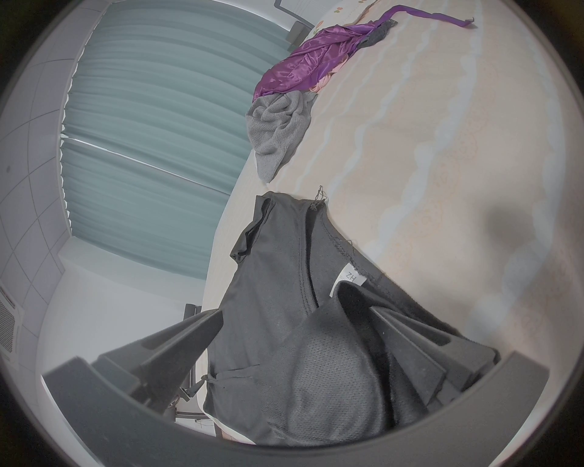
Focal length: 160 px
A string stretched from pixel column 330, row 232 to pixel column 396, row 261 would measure 7 centimetres.
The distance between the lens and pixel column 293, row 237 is 19 centimetres.
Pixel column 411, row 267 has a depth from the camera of 8 centimetres.
